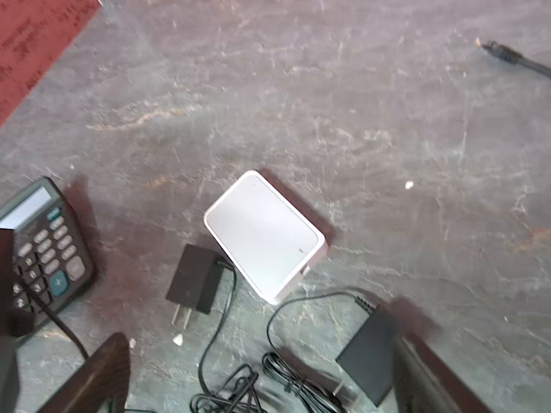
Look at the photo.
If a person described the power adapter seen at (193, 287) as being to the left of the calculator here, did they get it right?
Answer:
no
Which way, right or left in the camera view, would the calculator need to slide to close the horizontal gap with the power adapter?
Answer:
right
